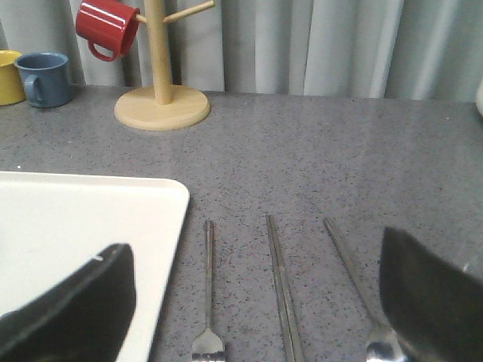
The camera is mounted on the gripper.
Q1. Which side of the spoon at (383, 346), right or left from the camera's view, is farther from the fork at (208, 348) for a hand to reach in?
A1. Right

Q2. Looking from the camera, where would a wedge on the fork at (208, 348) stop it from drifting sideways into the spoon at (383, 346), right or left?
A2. Right

